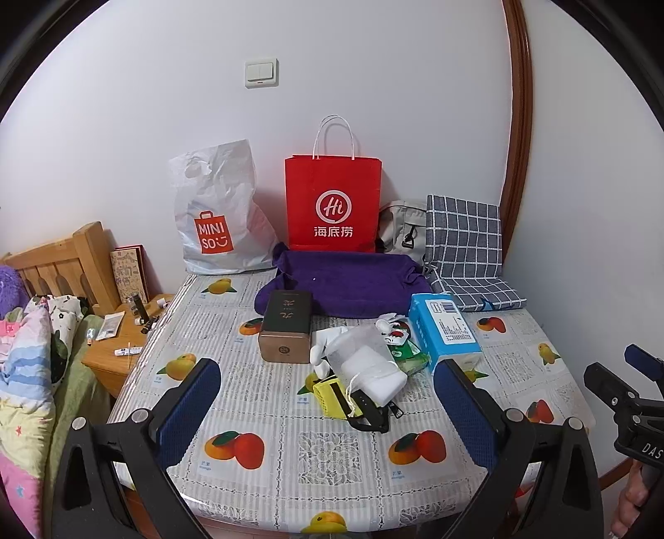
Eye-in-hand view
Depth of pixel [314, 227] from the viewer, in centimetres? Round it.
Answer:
approx. 62 centimetres
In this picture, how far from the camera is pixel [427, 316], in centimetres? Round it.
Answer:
approx. 42 centimetres
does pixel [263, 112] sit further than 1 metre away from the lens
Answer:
no
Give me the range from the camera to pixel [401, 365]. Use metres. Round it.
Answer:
approx. 0.37 metres
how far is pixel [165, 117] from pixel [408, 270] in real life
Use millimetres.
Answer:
approx. 825 millimetres
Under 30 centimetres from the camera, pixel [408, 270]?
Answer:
no
